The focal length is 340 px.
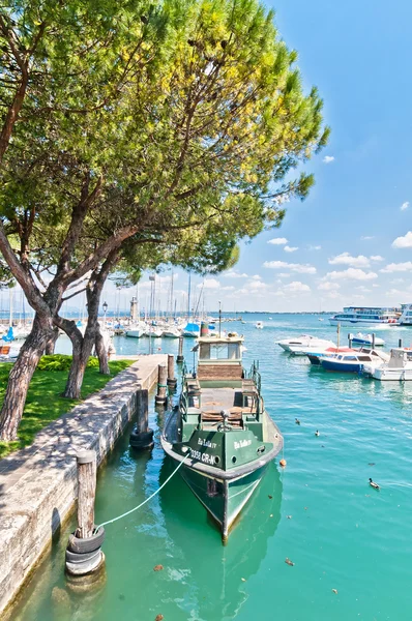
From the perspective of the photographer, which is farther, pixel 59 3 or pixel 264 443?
pixel 264 443

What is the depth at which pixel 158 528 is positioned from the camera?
7.78 meters

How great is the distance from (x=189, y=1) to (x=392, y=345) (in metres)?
60.8

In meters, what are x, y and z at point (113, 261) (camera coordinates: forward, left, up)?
(14.79, 4.02, 2.13)

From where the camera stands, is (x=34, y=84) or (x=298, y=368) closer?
(x=34, y=84)

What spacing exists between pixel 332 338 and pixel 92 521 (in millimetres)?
69107

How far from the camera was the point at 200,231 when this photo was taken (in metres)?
14.3

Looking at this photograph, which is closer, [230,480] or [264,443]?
[230,480]

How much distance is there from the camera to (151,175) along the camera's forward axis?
899cm

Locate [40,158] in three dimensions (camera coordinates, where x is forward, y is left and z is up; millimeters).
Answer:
(9750, 4726, 4341)

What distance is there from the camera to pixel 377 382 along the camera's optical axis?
2609 centimetres

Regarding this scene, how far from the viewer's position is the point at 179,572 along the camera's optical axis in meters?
6.43

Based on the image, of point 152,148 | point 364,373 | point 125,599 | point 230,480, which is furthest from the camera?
point 364,373

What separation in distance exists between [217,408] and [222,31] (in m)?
9.40

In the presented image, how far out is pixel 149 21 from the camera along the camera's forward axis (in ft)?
21.1

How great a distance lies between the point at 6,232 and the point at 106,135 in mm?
6004

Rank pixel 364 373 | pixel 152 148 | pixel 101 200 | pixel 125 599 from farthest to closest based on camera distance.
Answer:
1. pixel 364 373
2. pixel 101 200
3. pixel 152 148
4. pixel 125 599

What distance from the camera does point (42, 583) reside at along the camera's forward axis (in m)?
5.95

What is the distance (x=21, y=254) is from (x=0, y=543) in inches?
321

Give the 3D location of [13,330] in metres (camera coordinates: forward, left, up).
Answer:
(53.00, 29.88, -3.14)

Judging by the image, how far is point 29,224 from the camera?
37.1ft

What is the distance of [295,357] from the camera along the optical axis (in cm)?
3931

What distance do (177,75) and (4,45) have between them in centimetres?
362
